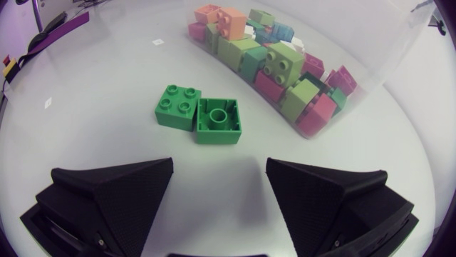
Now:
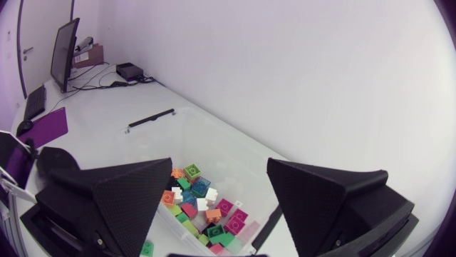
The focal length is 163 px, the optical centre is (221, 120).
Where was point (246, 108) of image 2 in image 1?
out of view
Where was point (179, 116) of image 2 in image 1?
out of view
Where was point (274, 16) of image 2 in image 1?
out of view
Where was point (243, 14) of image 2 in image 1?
out of view
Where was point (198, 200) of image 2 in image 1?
[283, 42]
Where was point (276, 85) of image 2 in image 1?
out of view
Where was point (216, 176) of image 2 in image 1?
[304, 18]
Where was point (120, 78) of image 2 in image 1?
out of view
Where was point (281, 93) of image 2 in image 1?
out of view
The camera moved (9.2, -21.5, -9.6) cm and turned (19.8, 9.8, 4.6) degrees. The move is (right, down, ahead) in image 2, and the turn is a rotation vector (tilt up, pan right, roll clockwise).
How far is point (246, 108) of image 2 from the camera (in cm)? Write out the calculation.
In image 1: out of view, so can't triangulate
Depth ≈ 59.8 cm
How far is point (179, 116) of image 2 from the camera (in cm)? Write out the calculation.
In image 1: out of view, so can't triangulate
Depth ≈ 35.3 cm
